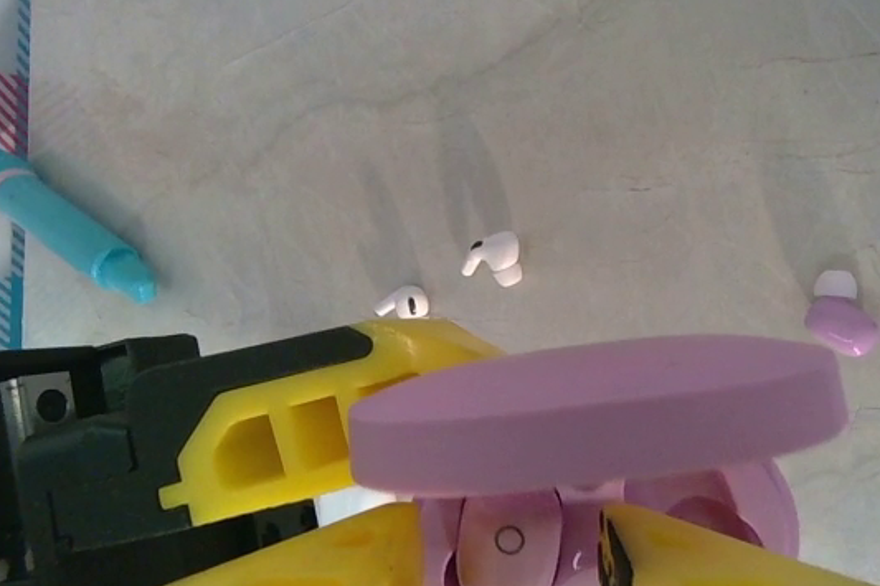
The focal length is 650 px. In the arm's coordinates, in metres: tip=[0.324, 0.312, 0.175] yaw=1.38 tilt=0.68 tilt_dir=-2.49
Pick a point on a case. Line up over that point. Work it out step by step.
Case: at (722, 505)
Where the gripper would land: (509, 537)
Offset right in the picture ≈ 0.025 m
Offset up in the picture ≈ 0.003 m
Picture right, in the arm's axes = (cos(yaw), sin(yaw)) = (cos(1.38), sin(1.38)) = (0.190, 0.982)
Picture up, in the arm's axes = (-sin(yaw), cos(yaw)) = (-0.982, 0.190)
Move = offset right * picture right + offset up * picture up = 0.025 * (0.190, 0.982) + 0.003 * (-0.982, 0.190) = (0.002, 0.025) m
Target = tip + move = (0.324, 0.312) + (0.002, 0.025) = (0.326, 0.337) m
Distance to move = sqrt(0.002^2 + 0.025^2) = 0.025 m
Lined up before moving (within 0.02 m)? 0.025 >= 0.02, so no
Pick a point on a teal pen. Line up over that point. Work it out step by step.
Teal pen: at (70, 238)
Where the gripper would land: (509, 537)
Offset right in the picture ≈ -0.418 m
Offset up in the picture ≈ 0.068 m
Picture right, in the arm's axes = (cos(yaw), sin(yaw)) = (cos(1.38), sin(1.38)) = (0.190, 0.982)
Picture up, in the arm's axes = (-sin(yaw), cos(yaw)) = (-0.982, 0.190)
Move = offset right * picture right + offset up * picture up = -0.418 * (0.190, 0.982) + 0.068 * (-0.982, 0.190) = (-0.146, -0.398) m
Target = tip + move = (0.324, 0.312) + (-0.146, -0.398) = (0.178, -0.086) m
Distance to move = sqrt((-0.146)^2 + (-0.398)^2) = 0.424 m
Lined up before moving (within 0.02 m)? 0.424 >= 0.02, so no
